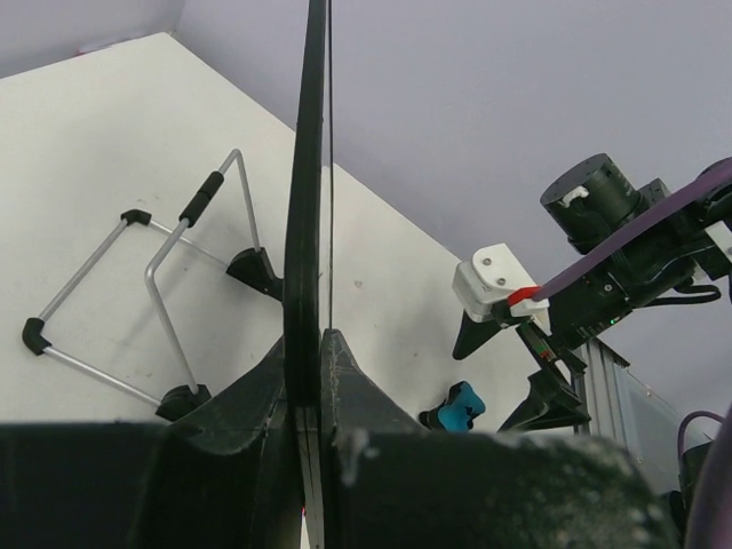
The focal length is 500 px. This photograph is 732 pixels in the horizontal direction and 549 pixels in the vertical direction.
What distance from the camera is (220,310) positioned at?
41.1 centimetres

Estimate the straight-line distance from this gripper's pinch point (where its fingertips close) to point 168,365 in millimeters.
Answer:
248

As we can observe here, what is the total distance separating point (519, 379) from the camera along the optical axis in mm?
607

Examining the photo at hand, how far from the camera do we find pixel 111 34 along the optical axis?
1.777 feet

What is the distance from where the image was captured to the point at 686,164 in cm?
58.9

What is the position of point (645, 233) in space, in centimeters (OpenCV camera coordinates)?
(19.9, -2.9, 36.5)

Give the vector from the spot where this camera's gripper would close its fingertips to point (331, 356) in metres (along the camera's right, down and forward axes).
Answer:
(0.007, 0.000, -0.033)

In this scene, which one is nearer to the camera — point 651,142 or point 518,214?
point 651,142

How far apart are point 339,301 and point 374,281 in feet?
0.220

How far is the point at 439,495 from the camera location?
3.1 cm

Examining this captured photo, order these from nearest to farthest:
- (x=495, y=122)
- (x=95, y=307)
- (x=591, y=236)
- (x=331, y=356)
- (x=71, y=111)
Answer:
(x=331, y=356), (x=95, y=307), (x=591, y=236), (x=71, y=111), (x=495, y=122)

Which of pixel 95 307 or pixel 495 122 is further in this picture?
pixel 495 122

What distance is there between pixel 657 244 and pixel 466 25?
34.7 cm

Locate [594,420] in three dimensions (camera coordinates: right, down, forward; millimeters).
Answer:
(291, 187, 648)

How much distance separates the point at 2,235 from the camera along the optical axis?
1.109 feet

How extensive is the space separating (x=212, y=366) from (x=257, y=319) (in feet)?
0.221

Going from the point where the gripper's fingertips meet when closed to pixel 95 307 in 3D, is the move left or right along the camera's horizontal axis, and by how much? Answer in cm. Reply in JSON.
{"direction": "left", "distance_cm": 18.3}

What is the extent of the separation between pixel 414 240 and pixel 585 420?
1.050 feet

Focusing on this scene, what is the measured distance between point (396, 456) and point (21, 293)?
374 millimetres

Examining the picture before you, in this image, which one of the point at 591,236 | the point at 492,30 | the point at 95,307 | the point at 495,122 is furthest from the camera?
the point at 495,122

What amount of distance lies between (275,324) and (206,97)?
319 millimetres

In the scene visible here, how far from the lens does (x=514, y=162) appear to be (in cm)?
64.1

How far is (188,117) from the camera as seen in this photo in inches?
21.47

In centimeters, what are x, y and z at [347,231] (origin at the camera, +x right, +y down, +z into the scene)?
(-2.3, -5.0, 58.4)

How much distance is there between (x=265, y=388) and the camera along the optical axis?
0.094 metres

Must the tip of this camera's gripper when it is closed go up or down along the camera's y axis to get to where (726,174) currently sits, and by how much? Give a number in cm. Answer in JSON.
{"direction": "up", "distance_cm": 8.1}

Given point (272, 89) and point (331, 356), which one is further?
point (272, 89)
